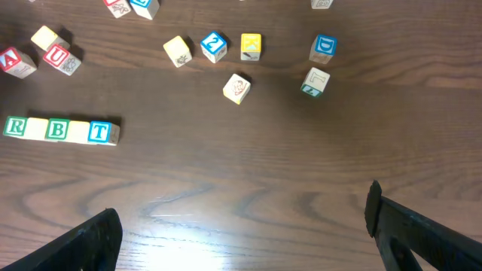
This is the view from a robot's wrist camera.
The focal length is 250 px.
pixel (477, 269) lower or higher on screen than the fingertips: lower
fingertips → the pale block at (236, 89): 0.285 m
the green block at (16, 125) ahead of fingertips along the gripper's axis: 0.247 m
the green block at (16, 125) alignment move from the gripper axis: 0.321 m left, 0.061 m down
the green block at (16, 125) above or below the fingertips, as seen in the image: above
